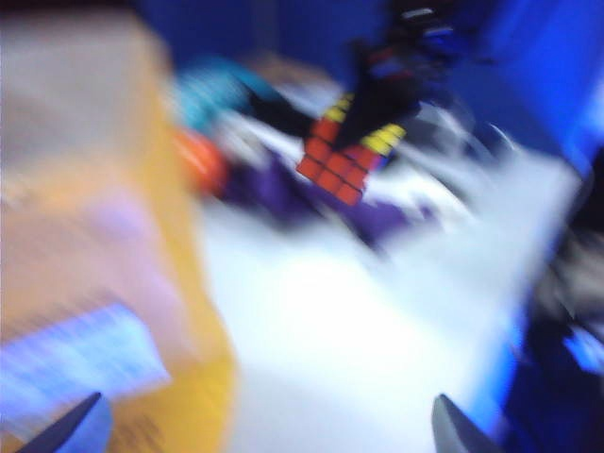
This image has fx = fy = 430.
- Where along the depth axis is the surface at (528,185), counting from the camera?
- 61.0 centimetres.
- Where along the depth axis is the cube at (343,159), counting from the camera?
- 32.0 centimetres.
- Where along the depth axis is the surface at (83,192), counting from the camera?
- 13.8 centimetres.
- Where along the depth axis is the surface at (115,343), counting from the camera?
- 20.7 centimetres.
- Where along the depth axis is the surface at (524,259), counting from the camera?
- 49.6 centimetres.
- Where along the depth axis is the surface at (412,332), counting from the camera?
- 41.6 centimetres.
